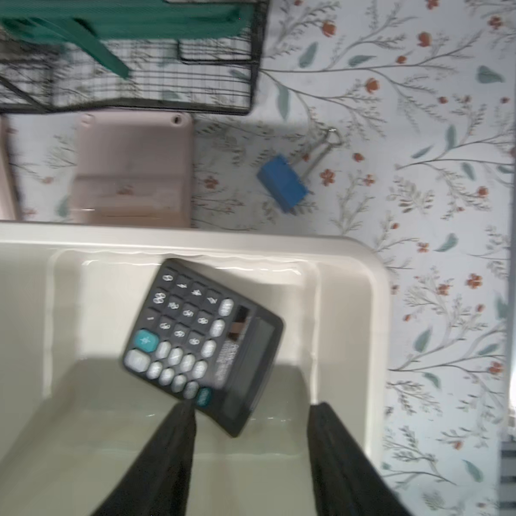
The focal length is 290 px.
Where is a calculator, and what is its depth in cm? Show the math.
Location: (204, 337)
Edge pixels: (140, 310), (266, 381)
Size in the image = √((266 - 140)² + (381 - 310)²) = 145 px
True size ≈ 14.3 cm
Distance = focal length × true size / size in the image = 290 × 14.3 / 145 = 28.6 cm
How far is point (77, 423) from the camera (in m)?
0.295
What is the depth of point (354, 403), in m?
0.201
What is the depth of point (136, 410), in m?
0.315
